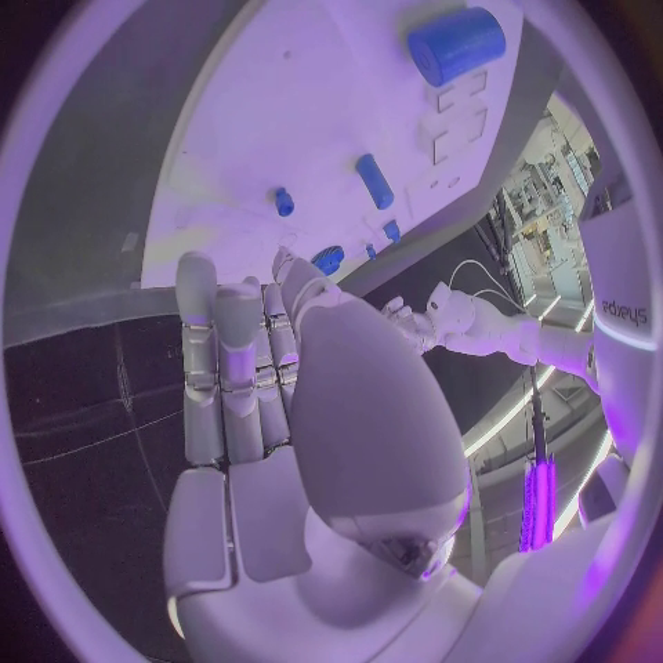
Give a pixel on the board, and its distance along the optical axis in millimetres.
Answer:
(319, 125), 99 millimetres
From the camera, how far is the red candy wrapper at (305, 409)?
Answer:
No red candy wrapper in view, so I can't say.
